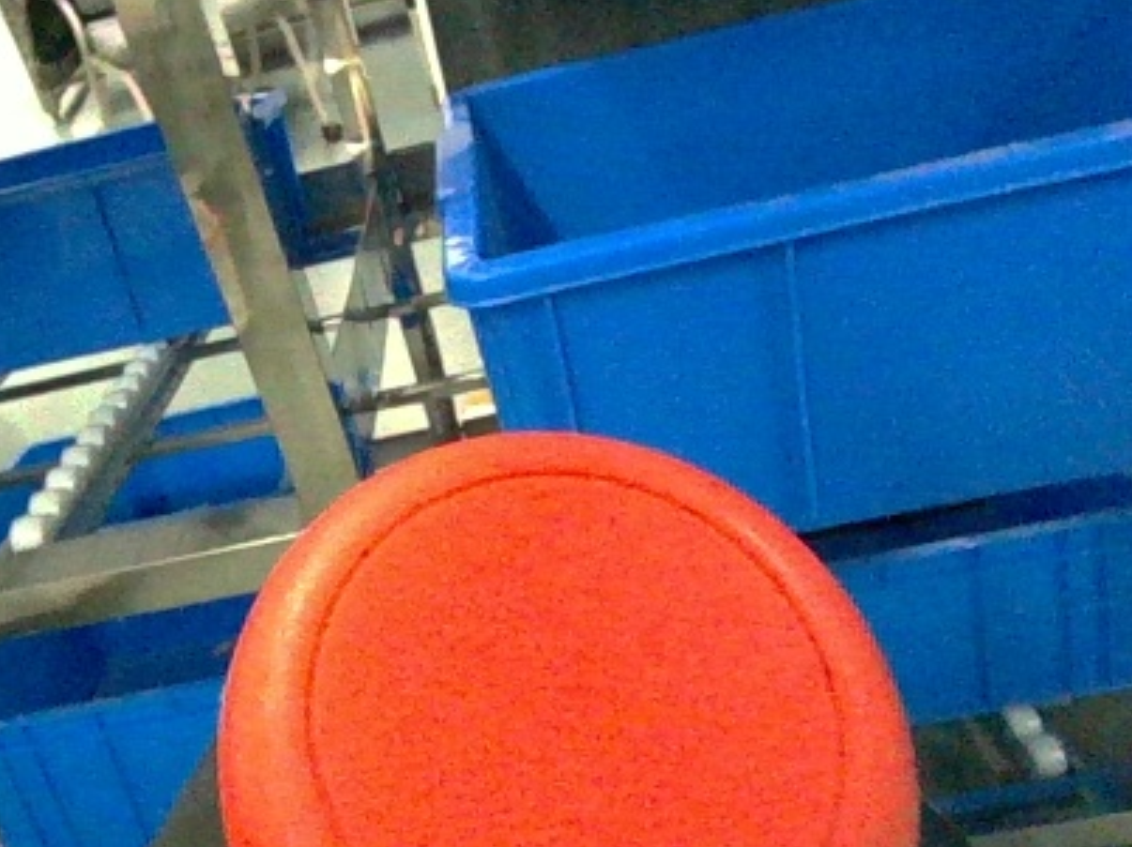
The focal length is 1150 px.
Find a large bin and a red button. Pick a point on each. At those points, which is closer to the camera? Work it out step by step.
Large bin: at (885, 277), depth: about 44.8 cm
Red button: at (573, 735), depth: about 6.3 cm
Depths: 6.3 < 44.8
Answer: red button
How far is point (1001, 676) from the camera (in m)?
0.862
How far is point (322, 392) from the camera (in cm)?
59.3
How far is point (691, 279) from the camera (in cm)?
45.1
